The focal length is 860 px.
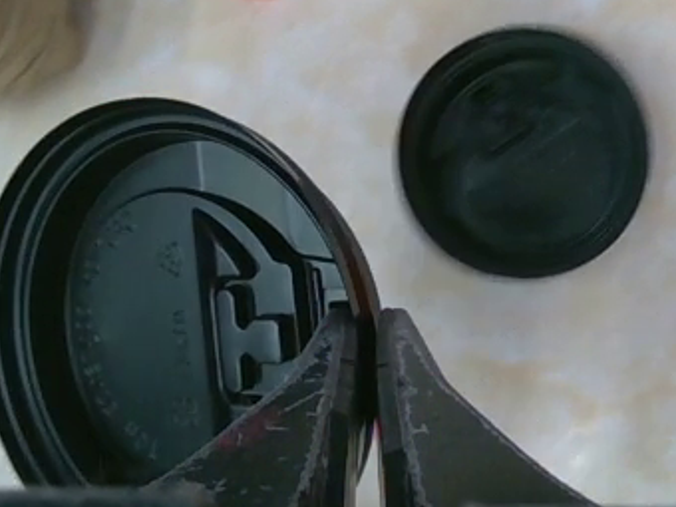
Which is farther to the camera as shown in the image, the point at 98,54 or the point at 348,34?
the point at 98,54

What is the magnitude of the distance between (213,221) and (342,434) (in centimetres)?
8.2

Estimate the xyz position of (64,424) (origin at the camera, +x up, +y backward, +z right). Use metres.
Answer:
(-0.034, -0.178, -0.054)

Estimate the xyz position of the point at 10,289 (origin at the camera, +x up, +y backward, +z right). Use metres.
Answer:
(-0.007, -0.177, -0.065)

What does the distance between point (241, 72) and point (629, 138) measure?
178mm

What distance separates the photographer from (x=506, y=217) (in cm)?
31.1

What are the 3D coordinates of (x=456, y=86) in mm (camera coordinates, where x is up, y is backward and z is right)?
(63, -319, 45)

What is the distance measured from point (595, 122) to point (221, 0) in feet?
0.615

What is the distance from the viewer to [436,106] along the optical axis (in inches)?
12.63

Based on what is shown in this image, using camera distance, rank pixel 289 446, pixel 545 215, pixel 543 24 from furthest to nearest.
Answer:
pixel 543 24
pixel 545 215
pixel 289 446

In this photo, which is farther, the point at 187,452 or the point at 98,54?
the point at 98,54

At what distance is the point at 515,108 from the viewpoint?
1.025ft

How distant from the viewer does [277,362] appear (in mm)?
167

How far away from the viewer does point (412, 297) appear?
1.128 ft

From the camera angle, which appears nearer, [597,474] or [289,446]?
[289,446]

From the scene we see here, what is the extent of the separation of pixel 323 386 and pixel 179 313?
0.071m

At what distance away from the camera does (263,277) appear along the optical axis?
16.4 centimetres

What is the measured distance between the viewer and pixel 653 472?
30.2cm

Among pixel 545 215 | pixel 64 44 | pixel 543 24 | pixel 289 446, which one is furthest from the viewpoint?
pixel 64 44

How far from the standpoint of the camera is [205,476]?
0.082 meters

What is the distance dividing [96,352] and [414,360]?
3.46 inches

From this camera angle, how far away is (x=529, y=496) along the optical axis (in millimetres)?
75

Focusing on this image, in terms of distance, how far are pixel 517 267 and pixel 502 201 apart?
2.5 centimetres
